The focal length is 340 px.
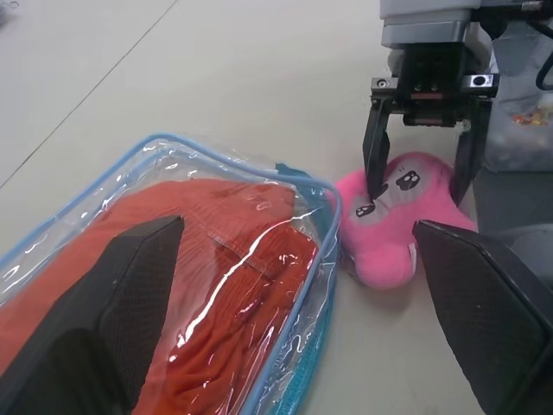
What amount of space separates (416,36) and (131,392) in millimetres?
216

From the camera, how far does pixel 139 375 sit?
69 millimetres

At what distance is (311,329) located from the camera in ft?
0.649

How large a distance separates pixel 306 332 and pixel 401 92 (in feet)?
0.532

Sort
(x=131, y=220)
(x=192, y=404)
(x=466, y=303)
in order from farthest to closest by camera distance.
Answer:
(x=131, y=220) → (x=192, y=404) → (x=466, y=303)

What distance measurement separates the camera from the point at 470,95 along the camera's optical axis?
0.661ft

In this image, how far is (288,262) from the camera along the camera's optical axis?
214mm

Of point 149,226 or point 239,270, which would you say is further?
point 239,270

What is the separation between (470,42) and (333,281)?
161 mm

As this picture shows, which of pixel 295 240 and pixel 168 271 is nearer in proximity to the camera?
pixel 168 271

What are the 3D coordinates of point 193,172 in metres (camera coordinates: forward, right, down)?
(0.289, -0.072, -0.031)

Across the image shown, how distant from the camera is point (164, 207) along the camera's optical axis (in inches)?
9.59

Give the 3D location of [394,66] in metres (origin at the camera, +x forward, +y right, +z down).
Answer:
(0.227, 0.080, -0.096)

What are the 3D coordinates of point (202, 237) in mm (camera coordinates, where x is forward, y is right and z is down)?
(221, -48, 19)

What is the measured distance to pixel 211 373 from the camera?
17.5 centimetres

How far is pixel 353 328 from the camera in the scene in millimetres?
199

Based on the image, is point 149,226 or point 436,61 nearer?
point 149,226

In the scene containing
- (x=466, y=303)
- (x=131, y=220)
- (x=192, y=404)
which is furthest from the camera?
(x=131, y=220)

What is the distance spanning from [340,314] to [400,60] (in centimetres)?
16.7

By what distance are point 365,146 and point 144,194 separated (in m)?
0.168

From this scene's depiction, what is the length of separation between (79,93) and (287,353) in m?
0.407

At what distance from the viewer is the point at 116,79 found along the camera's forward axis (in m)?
0.427

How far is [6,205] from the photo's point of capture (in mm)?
301
